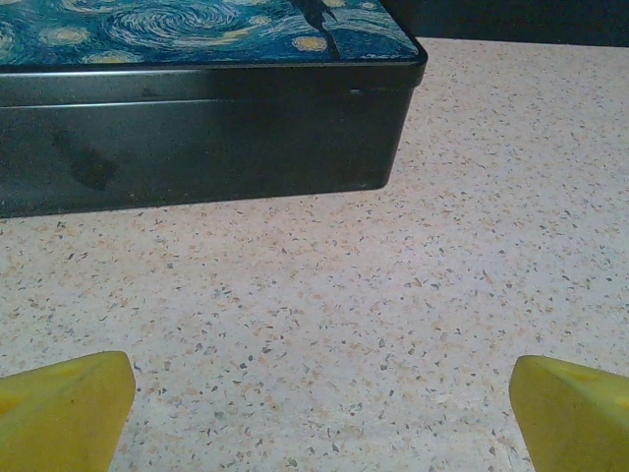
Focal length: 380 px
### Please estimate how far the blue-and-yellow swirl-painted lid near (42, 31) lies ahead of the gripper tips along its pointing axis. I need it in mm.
128 millimetres

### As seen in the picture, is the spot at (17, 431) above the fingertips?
No

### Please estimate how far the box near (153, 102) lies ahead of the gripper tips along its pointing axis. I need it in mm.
113 millimetres

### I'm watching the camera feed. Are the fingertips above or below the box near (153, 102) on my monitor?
Below

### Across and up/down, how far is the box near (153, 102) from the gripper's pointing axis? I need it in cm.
7.7 centimetres left, 4.8 centimetres up

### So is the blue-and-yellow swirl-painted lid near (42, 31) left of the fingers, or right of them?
Left

